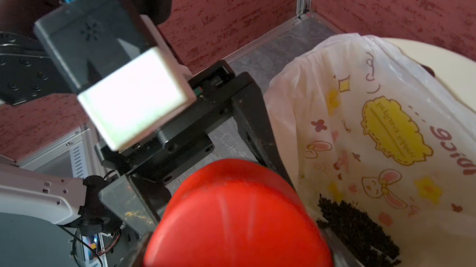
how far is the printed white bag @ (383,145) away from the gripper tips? ~33.5 centimeters
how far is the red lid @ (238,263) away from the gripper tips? ~2.4 centimeters
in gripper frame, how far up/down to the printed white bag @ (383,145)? down 10.6 centimeters
